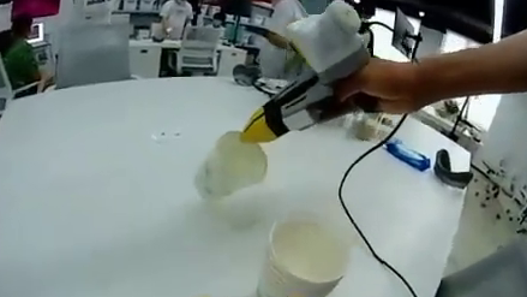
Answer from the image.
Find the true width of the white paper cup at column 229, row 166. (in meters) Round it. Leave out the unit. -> 0.07
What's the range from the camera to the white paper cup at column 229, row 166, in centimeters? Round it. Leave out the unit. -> 30
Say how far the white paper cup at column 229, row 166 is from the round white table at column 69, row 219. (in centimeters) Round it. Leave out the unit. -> 25
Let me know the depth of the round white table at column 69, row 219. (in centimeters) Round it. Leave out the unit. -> 29
